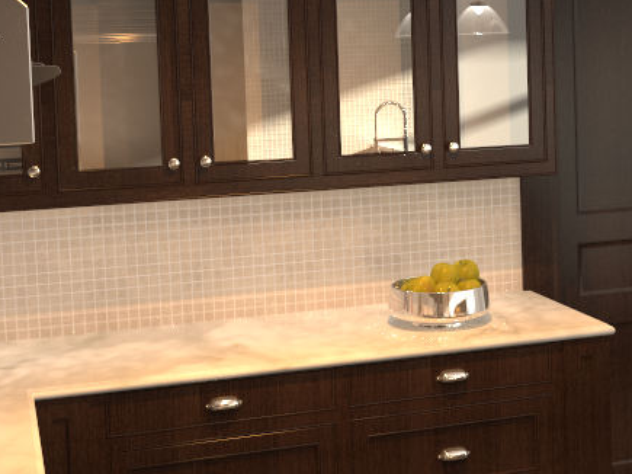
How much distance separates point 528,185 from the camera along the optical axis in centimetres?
438

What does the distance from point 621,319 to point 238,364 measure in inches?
66.0

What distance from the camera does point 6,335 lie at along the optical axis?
404 cm

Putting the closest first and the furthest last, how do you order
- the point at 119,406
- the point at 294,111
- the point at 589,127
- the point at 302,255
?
the point at 119,406, the point at 294,111, the point at 302,255, the point at 589,127

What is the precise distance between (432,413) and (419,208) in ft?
2.67

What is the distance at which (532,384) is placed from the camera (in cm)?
384

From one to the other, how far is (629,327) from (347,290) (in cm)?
113

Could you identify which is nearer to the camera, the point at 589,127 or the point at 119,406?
the point at 119,406

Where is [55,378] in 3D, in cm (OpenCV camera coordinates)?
(-69, 37, 356)

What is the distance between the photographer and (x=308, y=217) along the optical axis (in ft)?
13.9

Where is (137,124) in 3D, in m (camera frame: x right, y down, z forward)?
(-0.51, -0.33, 3.75)

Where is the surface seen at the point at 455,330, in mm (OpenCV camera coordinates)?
(422, 281, 3885)

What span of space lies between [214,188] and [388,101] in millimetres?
595

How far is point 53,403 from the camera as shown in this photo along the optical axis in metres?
3.49

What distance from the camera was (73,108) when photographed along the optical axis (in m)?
3.70

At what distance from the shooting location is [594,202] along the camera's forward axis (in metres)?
4.58

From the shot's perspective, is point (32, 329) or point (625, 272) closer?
point (32, 329)

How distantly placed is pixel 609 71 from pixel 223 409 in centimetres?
192

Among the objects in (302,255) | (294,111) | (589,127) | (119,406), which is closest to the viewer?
(119,406)

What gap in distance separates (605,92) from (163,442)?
2.03 metres

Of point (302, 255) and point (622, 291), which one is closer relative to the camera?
point (302, 255)

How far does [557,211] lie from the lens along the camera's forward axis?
4443 mm

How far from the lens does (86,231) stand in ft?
13.3
